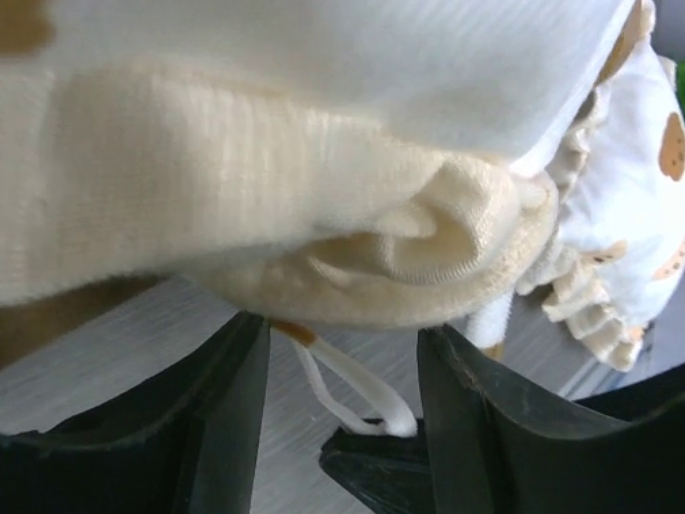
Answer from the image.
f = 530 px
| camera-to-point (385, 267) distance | 93 mm |
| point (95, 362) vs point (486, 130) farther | point (95, 362) |
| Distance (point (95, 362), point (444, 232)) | 128 mm |
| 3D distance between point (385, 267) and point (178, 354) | 116 mm |
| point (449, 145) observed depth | 78 mm |
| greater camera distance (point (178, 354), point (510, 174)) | point (178, 354) |
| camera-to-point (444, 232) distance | 86 mm |
